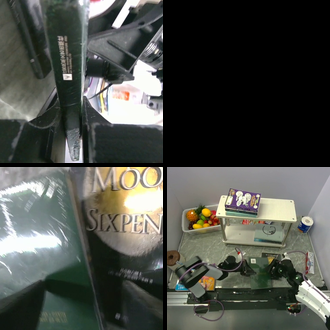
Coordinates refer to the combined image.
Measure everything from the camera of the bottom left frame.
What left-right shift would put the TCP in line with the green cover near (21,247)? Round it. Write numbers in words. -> left by two inches
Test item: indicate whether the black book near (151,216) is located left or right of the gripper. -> right
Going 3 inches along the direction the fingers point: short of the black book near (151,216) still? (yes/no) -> no
